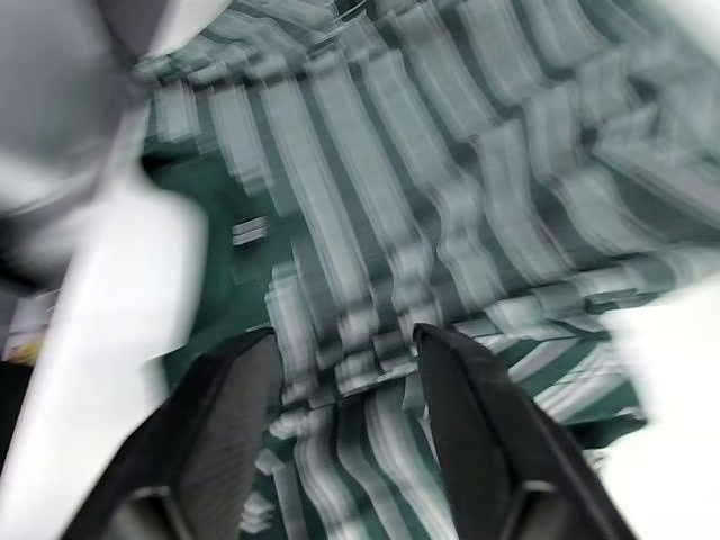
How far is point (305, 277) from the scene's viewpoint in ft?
0.678

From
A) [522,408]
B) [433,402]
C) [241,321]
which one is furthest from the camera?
[241,321]

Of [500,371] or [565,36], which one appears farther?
[565,36]

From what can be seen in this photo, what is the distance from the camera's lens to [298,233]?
21.8 centimetres

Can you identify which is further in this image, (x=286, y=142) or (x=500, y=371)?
(x=286, y=142)

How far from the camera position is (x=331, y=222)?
8.50 inches

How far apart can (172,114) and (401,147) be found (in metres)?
0.169

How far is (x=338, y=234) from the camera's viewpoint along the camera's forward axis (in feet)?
0.696

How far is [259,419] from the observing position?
0.282 feet

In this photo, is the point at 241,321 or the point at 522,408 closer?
the point at 522,408

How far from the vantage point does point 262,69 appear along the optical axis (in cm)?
25.3

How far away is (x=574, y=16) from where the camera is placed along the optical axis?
21.7 cm

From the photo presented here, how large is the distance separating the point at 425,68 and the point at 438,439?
9.89 inches

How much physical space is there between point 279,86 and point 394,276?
174mm

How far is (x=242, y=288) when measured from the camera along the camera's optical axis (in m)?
0.214

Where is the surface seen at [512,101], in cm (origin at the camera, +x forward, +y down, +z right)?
(21.7, -12.1, 9.8)

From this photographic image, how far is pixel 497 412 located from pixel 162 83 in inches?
12.57

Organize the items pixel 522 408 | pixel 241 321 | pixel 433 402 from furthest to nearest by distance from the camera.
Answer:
pixel 241 321 > pixel 433 402 > pixel 522 408

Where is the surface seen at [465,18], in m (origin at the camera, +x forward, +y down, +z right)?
(0.236, -0.189, 0.074)

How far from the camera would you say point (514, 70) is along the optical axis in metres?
0.223

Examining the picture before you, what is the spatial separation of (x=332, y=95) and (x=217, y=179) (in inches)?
4.03

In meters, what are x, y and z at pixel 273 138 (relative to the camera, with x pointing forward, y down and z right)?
(0.241, -0.108, -0.059)

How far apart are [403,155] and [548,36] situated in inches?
4.68
